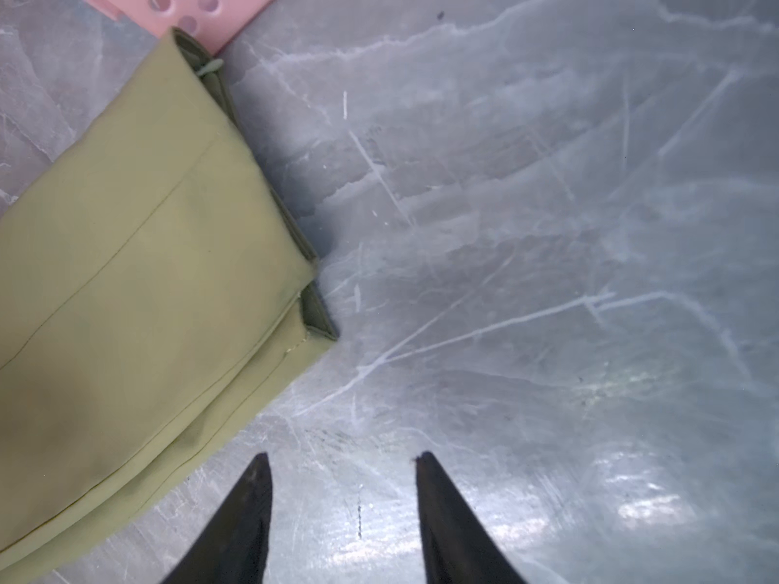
Tell me if the pink perforated basket located at (x=213, y=21) is up or down from the olive green skirt located at (x=125, y=321) in this photo. up
For the olive green skirt located at (x=125, y=321) to end up horizontally centred in the image, which way sideways does it need to move? right
Would the fingertips move past the pink perforated basket located at (x=213, y=21) with the gripper advancing 6 centimeters? Write 1 for yes and 0 for no. 0
Would the gripper's fingertips be past the olive green skirt located at (x=125, y=321) after a 20 centimeters push forward? Write 1 for yes and 0 for no. 1
Would the gripper be described as being to the right of the pink perforated basket located at (x=213, y=21)? Write 1 for yes and 0 for no. 1
